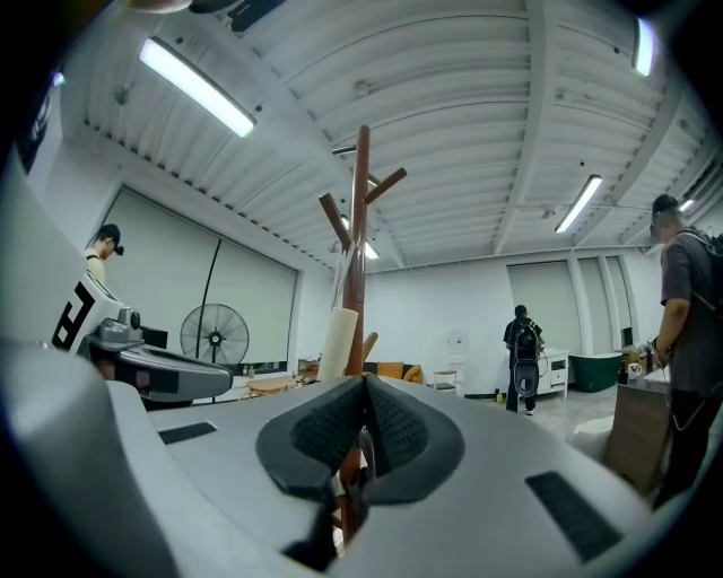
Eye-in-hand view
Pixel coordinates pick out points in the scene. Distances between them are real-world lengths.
What's the spatial distance between the spot at 259,330 and the spot at 302,196? -> 3.33m
how far away is the spot at 302,196 from the camera in this shot -> 2.85m
If I drew a straight line from the spot at 402,273 to the spot at 314,217, how long would it be? -> 3.17m
Give an estimate of the distance between the spot at 400,242 and the spot at 411,164. -> 2.24m
which is deeper the spot at 400,242 or the spot at 314,217 -> the spot at 400,242
Where along the depth axis is the spot at 266,375, counting from the camera? -> 3.81m
As seen in the photo, which lies farther from the camera: the spot at 402,273 or the spot at 411,164? -> the spot at 402,273
